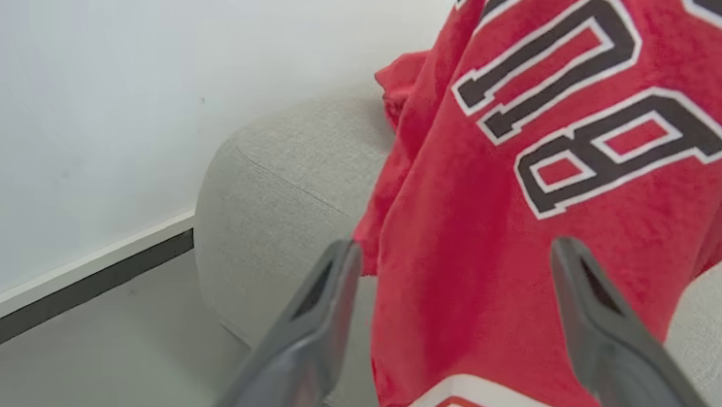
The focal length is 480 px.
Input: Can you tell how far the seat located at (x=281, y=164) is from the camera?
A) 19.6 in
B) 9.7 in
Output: A)
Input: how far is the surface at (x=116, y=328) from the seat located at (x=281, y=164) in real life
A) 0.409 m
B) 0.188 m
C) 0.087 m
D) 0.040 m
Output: A)
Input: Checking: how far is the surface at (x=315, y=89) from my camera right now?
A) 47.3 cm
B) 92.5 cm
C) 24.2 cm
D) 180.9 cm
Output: B)
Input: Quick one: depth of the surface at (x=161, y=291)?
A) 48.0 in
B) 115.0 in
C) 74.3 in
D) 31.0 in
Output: D)
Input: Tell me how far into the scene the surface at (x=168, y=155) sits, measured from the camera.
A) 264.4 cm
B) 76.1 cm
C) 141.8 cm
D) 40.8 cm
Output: B)
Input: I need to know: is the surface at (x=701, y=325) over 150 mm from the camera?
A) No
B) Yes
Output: B)
